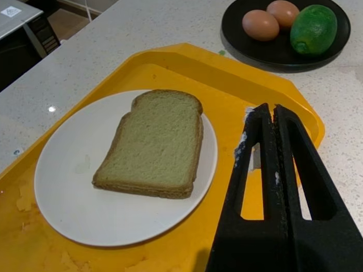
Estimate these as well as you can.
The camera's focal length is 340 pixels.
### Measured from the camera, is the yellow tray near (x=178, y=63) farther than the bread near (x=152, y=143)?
Yes

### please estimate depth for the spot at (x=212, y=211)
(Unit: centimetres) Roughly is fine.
37 cm

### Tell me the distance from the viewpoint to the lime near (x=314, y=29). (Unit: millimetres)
435 mm

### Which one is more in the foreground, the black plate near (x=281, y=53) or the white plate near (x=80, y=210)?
The white plate

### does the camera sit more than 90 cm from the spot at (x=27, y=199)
No

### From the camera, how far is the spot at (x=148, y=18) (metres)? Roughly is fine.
0.59 m

